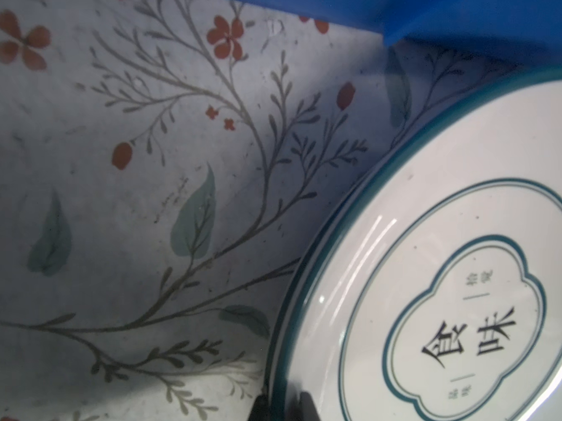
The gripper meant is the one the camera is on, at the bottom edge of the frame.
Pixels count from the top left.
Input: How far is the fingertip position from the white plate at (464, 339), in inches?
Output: 3.6 inches.
